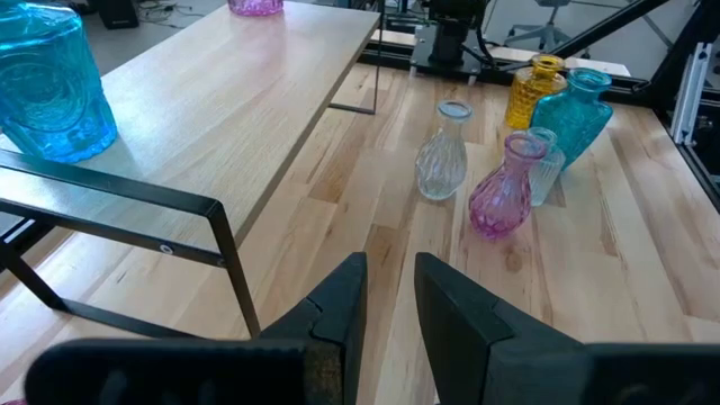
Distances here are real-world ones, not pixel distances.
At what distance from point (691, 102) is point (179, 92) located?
0.703 meters

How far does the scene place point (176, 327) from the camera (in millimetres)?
308

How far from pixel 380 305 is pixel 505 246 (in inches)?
6.13

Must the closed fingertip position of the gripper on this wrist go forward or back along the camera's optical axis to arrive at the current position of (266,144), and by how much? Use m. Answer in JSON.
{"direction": "forward", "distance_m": 0.147}

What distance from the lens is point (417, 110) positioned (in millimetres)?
583

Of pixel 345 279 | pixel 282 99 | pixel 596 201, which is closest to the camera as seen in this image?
pixel 345 279

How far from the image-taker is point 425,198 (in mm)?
439

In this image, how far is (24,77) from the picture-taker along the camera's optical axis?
0.634ft

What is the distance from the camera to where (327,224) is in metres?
0.401

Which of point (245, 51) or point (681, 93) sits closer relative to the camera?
point (245, 51)

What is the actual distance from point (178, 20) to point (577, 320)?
11.954 ft

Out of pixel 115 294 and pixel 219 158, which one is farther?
pixel 115 294

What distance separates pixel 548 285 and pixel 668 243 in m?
0.171

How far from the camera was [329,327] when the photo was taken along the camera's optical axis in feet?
0.204

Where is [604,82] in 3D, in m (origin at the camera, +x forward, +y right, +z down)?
(0.401, 0.269, -0.137)

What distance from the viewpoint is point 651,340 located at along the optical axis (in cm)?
32.1

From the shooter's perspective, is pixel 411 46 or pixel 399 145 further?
pixel 411 46

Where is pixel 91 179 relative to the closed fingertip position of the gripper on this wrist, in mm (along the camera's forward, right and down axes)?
(64, -140, -32)

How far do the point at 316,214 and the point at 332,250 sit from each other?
0.055 metres

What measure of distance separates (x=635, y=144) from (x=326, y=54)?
486 millimetres

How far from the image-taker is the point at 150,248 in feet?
0.650

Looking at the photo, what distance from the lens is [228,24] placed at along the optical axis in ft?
1.360

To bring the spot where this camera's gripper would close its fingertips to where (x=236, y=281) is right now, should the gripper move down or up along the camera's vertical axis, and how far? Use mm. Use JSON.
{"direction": "down", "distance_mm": 24}

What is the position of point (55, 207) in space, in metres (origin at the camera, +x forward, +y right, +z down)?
(0.203, -0.173, 0.001)

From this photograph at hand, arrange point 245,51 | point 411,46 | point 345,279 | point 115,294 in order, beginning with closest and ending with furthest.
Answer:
point 345,279, point 115,294, point 245,51, point 411,46

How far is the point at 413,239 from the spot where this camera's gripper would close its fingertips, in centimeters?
28.7

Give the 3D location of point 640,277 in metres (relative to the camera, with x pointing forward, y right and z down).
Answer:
(0.370, 0.286, 0.074)
